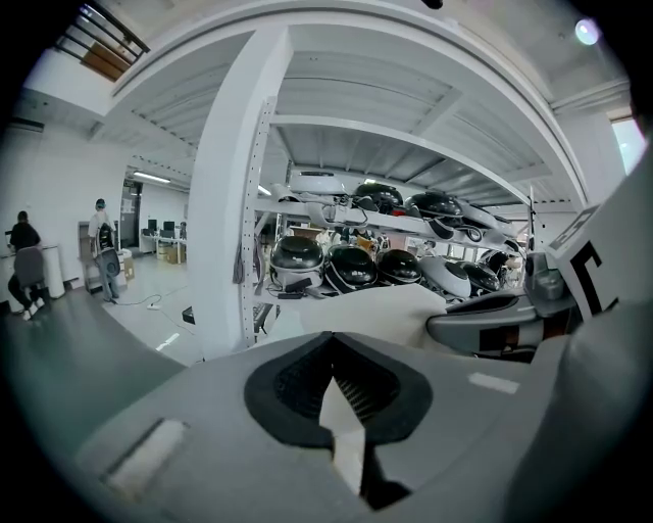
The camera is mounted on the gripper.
> Between the spot at pixel (451, 312) and the spot at pixel (359, 200), what's closest to the camera?
spot at pixel (451, 312)
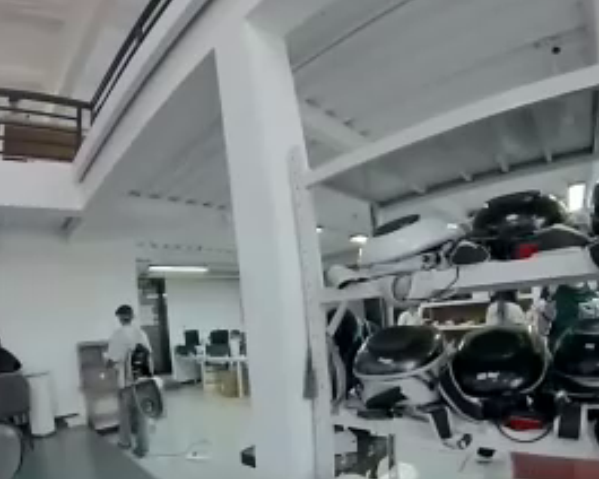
> Between the spot at pixel (328, 100) and the spot at pixel (127, 197), what's closest to the camera?
spot at pixel (328, 100)
